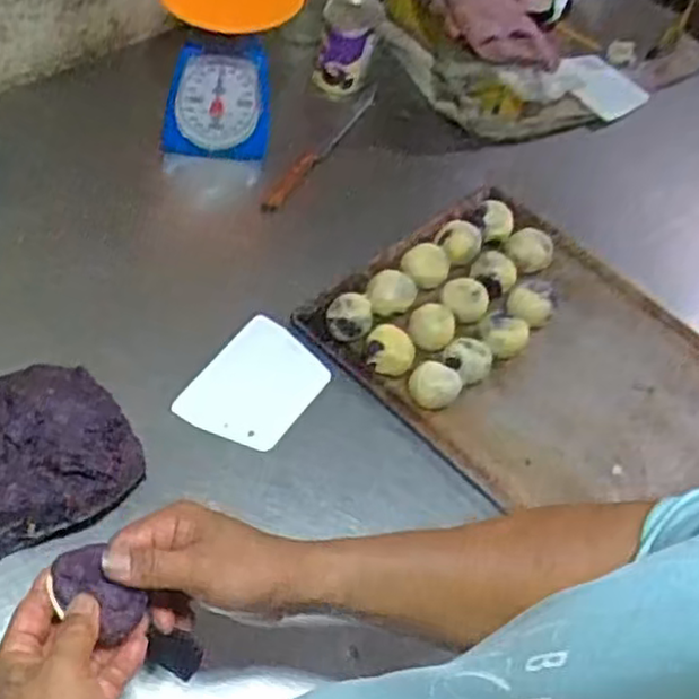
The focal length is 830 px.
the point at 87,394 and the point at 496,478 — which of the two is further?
the point at 496,478

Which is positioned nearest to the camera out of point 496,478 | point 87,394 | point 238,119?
point 87,394

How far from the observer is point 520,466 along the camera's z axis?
0.845 meters

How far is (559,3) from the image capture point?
1.239m

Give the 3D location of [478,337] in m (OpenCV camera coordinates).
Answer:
(0.123, -0.005, 0.906)

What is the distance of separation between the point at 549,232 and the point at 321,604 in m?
0.632

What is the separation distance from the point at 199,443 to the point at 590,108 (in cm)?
69.2

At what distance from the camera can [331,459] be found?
0.804 metres

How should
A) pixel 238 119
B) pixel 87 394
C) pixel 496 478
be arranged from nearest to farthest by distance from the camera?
pixel 87 394 → pixel 496 478 → pixel 238 119

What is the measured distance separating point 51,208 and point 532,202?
22.04 inches

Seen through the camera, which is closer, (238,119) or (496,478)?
(496,478)

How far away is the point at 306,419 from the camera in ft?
2.668

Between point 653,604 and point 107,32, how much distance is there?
1.084 metres

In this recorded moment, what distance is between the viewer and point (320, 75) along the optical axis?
3.673ft

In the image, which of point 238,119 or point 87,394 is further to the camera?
point 238,119

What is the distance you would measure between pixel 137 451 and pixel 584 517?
0.374 metres

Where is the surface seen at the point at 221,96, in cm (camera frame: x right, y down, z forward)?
(-15.3, -28.2, 99.9)

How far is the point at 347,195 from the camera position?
3.527ft

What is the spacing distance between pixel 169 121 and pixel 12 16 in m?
0.220

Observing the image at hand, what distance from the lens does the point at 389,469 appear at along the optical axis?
81.2 centimetres

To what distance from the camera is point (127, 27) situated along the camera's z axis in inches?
45.75

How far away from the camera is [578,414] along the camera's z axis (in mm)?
907

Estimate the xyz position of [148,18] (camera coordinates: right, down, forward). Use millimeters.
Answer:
(-279, -436, 1173)
